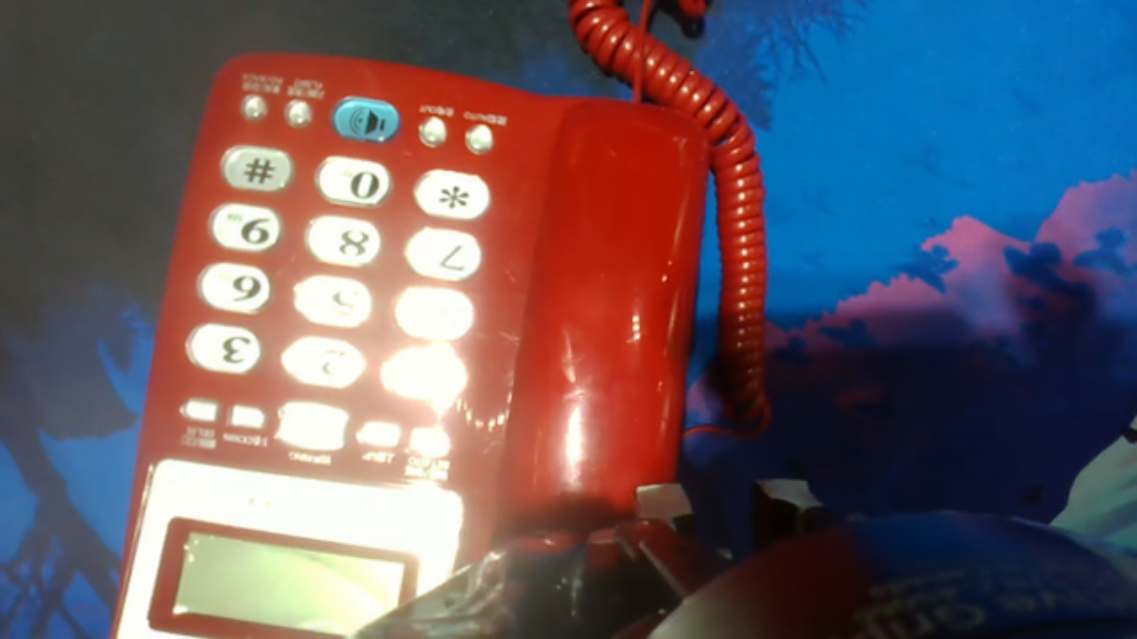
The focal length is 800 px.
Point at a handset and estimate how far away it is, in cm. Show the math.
Pixel: (594, 428)
Endpoints: (526, 313), (690, 335)
Size in the image = sqrt((690 - 526)^2 + (335 - 313)^2) = 165 px
True size: about 4.9 cm
Distance = focal length * true size / size in the image = 800 * 4.9 / 165 = 23.8 cm
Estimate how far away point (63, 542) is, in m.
0.300
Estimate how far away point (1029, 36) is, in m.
0.264
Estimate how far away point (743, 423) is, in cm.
27.7
